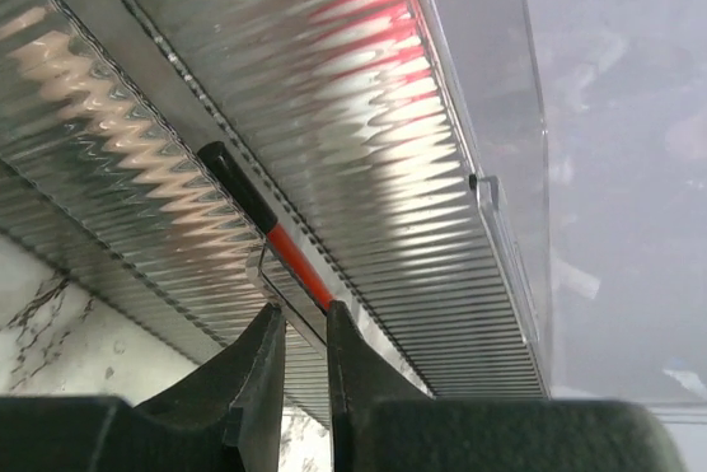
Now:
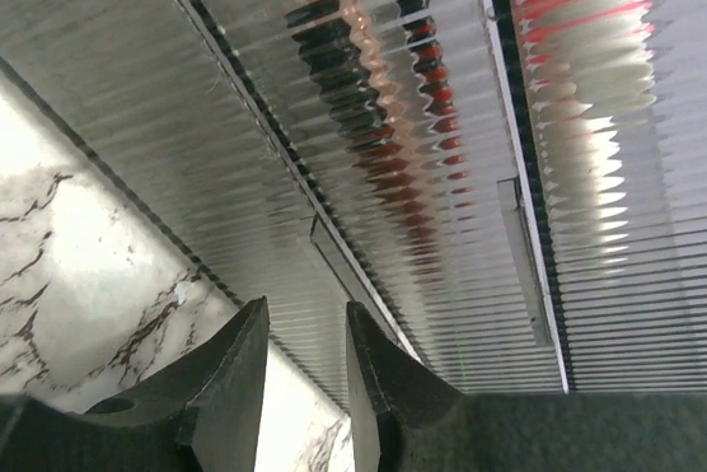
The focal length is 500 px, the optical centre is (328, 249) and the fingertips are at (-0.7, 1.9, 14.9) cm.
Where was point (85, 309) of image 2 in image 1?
out of view
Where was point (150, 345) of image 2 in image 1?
[47, 311]
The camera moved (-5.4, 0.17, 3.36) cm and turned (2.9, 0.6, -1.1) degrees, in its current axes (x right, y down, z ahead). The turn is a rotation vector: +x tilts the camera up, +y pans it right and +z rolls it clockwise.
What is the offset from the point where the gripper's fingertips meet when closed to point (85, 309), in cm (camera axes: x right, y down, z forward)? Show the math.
Match in image 1: out of view, so can't triangulate
Depth: about 13.0 cm
Right of the camera = (x - centre x) * depth / focal length = (85 - 328) * 13.0 / 500 = -6.3 cm
Down from the camera = (y - centre y) * depth / focal length = (309 - 249) * 13.0 / 500 = 1.6 cm
Offset = (right, down, depth) - fingertips = (-6.3, 1.6, 13.0) - (-0.7, 1.9, 14.9) = (-5.6, -0.3, -1.9) cm
Between the fingers? no
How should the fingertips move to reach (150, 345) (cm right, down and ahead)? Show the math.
Match in image 1: (47, 311)
Lens distortion: small
Corrected for the turn = (47, 311) rotated by (-2.9, -0.6, 1.1) degrees = (37, 332)
Disparity in x = 37 - 150 = -113 px
Pixels from centre = 37 - 328 = -291 px
Depth = (focal length * move right - pixels from centre * move ahead) / disparity = (500 * (-5.4) - (-291) * 3.36) / (-113) = (-2700 - (-977.76)) / (-113) = -1722.24 / (-113) = 15.2 cm
Right of the camera = (x - centre x) * depth / focal length = (150 - 328) * 15.2 / 500 = -5.4 cm
Down from the camera = (y - centre y) * depth / focal length = (345 - 249) * 15.2 / 500 = 2.9 cm
Offset = (right, down, depth) - fingertips = (-5.4, 2.9, 15.2) - (-0.7, 1.9, 14.9) = (-4.7, 1.0, 0.3) cm
Between the fingers? maybe
